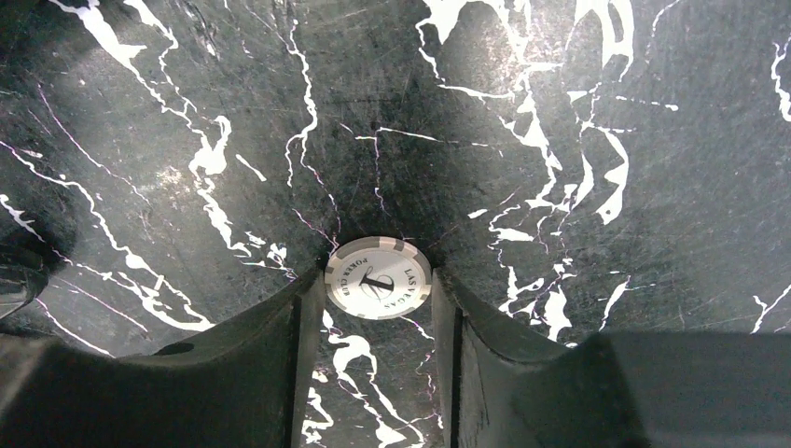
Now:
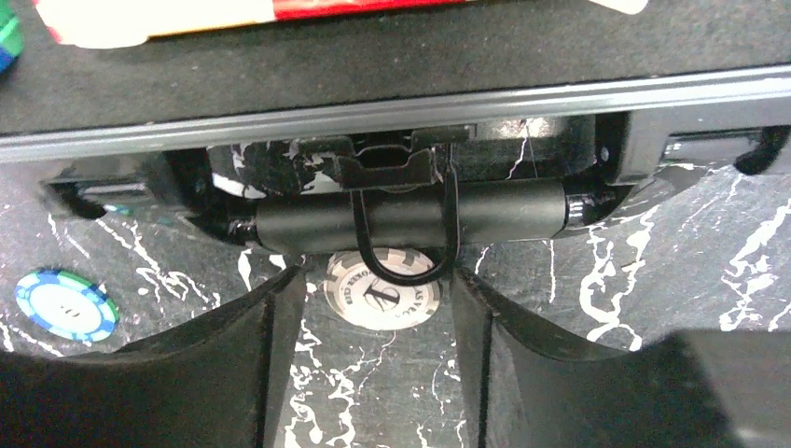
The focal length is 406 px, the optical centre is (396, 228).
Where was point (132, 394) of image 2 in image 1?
on the gripper
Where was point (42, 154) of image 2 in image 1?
out of view
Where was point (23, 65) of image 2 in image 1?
out of view
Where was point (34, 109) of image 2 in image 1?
out of view
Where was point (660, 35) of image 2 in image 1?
out of view
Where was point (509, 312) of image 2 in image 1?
on the gripper
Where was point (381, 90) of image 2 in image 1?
out of view
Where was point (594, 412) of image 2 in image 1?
on the gripper
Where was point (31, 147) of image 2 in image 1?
out of view
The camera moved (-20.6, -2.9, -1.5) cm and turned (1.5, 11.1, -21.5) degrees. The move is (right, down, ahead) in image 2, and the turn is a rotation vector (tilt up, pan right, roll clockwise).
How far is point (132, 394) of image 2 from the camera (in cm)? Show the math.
Match in image 1: it moves with the camera, so can't triangulate
Depth by eye: about 5.1 cm
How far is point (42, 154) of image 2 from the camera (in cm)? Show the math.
Match in image 1: out of view, so can't triangulate
Depth by eye: about 7.4 cm
